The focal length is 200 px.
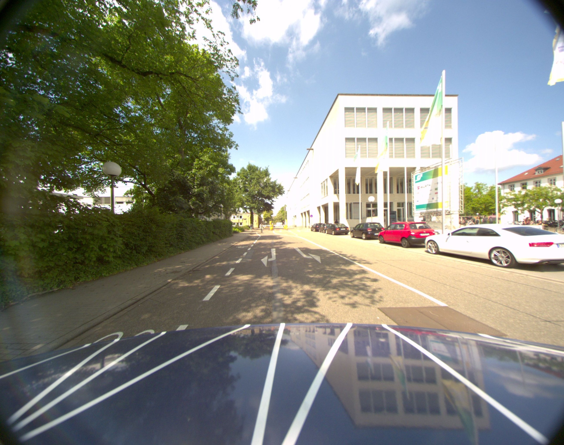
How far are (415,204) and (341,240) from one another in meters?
6.40

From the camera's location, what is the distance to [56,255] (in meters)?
4.77

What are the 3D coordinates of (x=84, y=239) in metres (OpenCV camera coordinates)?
(-5.33, 0.39, 5.33)

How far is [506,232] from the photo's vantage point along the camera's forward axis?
650 cm

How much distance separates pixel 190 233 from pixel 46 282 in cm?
819

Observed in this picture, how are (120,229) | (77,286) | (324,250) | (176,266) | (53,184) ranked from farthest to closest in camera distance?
(324,250) > (176,266) > (120,229) > (77,286) > (53,184)

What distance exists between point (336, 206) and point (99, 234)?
36632mm

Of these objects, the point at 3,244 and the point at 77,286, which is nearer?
the point at 3,244

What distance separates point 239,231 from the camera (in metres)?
35.4

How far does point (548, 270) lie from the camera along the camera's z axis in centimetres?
625

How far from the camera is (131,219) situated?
25.2ft

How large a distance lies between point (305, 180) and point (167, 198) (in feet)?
146

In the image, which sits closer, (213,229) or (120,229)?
(120,229)

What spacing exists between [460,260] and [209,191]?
51.2 feet

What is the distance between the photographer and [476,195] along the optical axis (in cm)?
7453

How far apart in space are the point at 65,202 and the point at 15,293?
2.49m

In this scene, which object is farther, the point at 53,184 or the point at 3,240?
the point at 53,184

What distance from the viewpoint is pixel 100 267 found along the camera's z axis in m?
6.20

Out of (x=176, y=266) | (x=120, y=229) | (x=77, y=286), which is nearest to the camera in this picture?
(x=77, y=286)

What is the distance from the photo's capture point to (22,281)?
4.14 meters

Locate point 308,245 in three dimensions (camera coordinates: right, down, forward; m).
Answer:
(1.84, 1.47, 14.10)

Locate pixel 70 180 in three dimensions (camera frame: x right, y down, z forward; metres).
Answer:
(-5.64, -1.18, 5.25)

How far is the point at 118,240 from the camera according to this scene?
6.74m
